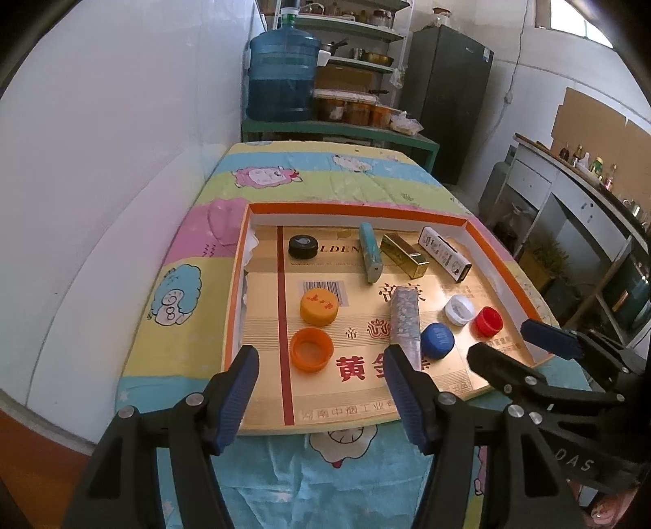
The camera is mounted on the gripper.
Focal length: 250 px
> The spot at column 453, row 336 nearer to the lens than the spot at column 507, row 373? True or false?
false
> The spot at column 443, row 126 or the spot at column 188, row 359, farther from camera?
spot at column 443, row 126
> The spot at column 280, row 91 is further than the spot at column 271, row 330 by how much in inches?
20.9
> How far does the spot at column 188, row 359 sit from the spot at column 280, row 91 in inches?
37.4
